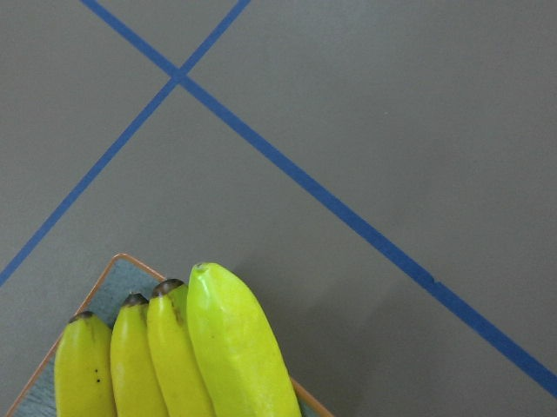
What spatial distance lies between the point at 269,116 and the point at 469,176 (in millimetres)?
156

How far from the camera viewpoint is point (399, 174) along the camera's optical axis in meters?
0.29

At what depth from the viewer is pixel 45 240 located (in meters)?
0.36

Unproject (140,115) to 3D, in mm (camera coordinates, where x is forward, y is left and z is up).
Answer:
(364, 124, 85)

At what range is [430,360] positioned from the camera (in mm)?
255

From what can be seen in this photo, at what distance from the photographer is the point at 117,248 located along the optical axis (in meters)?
0.34

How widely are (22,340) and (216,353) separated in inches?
9.46

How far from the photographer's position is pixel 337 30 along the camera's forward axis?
1.075 feet

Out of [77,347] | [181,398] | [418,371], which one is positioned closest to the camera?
[181,398]

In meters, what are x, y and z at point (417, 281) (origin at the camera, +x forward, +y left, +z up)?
(0.267, -0.092, -0.047)

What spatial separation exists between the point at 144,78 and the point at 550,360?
1.245 ft

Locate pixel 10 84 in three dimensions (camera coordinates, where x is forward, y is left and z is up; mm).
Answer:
(424, 283, 133)

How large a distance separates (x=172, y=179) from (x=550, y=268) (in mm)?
279

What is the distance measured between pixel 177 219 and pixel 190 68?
0.454 ft

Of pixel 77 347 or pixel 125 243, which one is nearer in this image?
pixel 77 347

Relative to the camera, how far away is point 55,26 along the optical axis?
16.75 inches

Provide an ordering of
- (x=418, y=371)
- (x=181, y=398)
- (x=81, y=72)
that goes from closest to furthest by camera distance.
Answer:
(x=181, y=398) < (x=418, y=371) < (x=81, y=72)

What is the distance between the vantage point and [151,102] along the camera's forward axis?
14.33 inches

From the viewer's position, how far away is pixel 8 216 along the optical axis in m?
0.38

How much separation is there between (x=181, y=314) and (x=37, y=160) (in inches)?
10.61

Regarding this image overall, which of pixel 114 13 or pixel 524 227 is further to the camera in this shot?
pixel 114 13

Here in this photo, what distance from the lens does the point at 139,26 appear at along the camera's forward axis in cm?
39.0

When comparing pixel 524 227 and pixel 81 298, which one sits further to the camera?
pixel 81 298
